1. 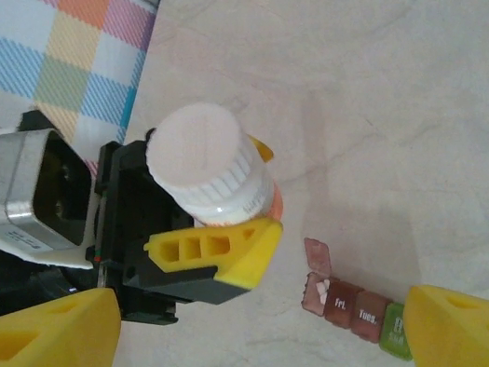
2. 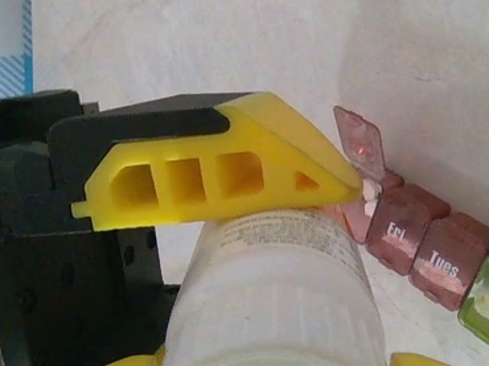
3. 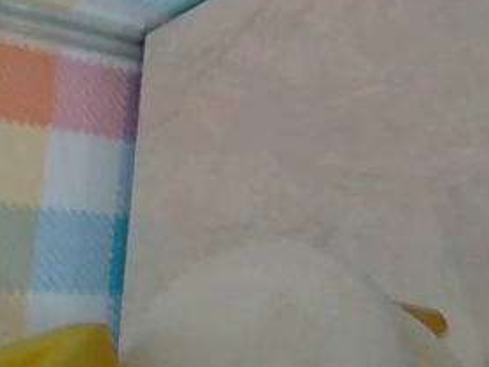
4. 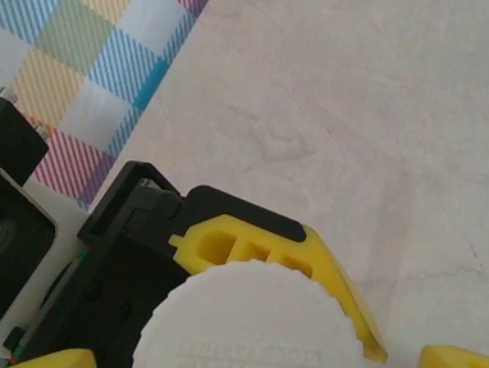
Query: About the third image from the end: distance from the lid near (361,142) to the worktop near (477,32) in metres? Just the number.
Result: 0.070
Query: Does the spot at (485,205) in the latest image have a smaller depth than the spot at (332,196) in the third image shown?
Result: yes
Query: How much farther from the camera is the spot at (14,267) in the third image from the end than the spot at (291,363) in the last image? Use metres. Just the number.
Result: 0.043
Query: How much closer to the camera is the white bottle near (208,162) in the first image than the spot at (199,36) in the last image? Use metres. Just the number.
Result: 0.584
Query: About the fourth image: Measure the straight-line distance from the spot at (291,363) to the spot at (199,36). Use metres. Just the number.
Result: 0.689
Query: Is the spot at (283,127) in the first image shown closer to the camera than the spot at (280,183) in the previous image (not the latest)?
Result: yes
